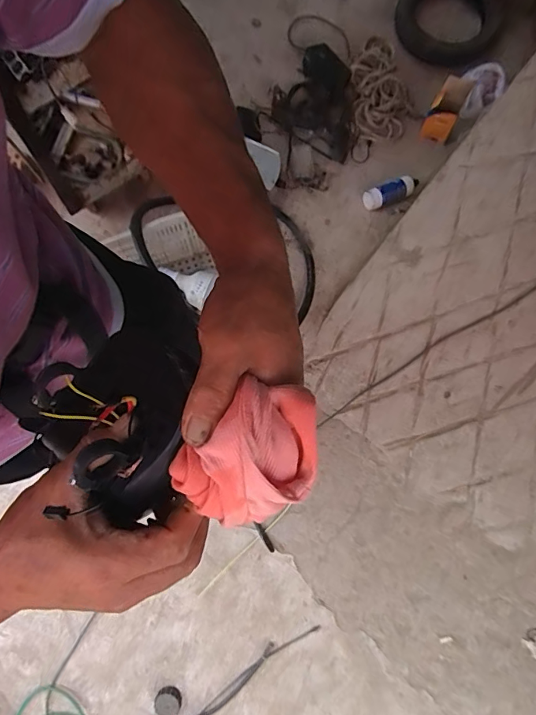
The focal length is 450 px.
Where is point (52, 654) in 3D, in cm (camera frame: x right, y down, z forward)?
(-59.5, 82.2, 120.0)

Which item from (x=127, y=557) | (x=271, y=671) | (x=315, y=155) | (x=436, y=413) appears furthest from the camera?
(x=315, y=155)

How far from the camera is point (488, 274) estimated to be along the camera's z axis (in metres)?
1.404

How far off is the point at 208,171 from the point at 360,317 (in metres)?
1.111

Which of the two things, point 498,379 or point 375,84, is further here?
point 375,84

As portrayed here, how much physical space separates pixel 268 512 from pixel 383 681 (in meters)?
1.253

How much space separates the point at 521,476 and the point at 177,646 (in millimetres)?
1080

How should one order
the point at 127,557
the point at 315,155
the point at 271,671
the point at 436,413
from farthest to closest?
the point at 315,155 > the point at 436,413 > the point at 271,671 > the point at 127,557

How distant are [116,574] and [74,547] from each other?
28mm

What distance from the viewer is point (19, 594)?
24.8cm

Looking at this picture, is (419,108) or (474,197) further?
(419,108)

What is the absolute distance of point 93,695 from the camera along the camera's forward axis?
1.176 meters

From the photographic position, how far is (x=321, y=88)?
1643mm

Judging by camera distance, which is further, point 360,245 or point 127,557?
point 360,245

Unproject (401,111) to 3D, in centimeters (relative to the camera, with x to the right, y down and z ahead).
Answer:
(45.8, -84.5, 162.6)

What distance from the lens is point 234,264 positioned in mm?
282

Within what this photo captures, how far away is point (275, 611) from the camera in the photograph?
121.7cm

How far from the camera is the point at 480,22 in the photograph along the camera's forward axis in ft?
5.714

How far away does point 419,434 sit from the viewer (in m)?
1.356

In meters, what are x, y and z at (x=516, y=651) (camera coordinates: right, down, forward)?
(0.665, 0.791, 1.208)

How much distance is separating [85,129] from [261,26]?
2.556ft

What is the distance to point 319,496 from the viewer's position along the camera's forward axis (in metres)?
1.319

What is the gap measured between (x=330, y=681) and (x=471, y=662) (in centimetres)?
38.4
